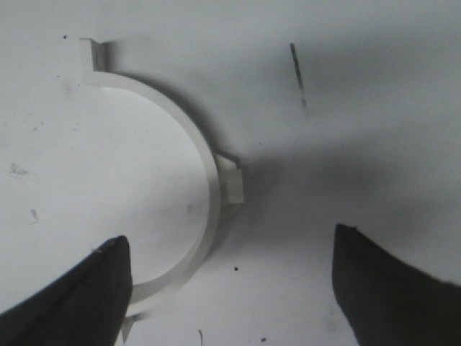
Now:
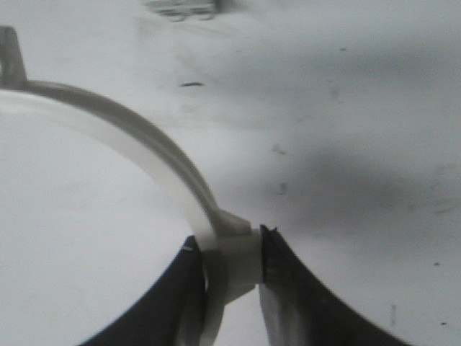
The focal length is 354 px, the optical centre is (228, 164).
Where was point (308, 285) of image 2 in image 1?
on the gripper
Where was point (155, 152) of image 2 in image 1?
moved
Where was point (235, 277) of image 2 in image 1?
moved
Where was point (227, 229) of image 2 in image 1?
moved
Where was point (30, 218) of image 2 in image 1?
out of view
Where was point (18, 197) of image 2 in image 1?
out of view
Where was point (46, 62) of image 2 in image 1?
out of view
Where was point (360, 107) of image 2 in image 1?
[94, 105]
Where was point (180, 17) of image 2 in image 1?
out of view
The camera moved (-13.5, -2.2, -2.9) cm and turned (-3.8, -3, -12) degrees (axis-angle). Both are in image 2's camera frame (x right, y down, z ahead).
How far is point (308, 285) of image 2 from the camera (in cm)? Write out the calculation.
Same point in image 1: it moves with the camera, so can't triangulate
Depth by eye ≈ 8.1 cm
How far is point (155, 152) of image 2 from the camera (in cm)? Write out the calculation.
Same point in image 1: it moved, so can't triangulate
Depth by eye ≈ 9.5 cm
